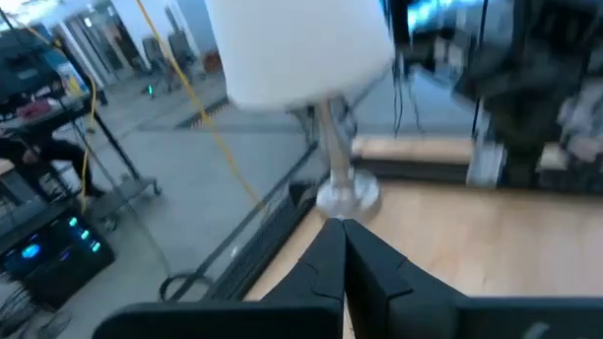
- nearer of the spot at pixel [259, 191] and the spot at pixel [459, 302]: The spot at pixel [459, 302].
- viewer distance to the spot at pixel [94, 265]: 2.31 meters.
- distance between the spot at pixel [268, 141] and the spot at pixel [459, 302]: 3.44 meters.
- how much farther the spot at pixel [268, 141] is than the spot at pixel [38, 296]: 1.41 meters.
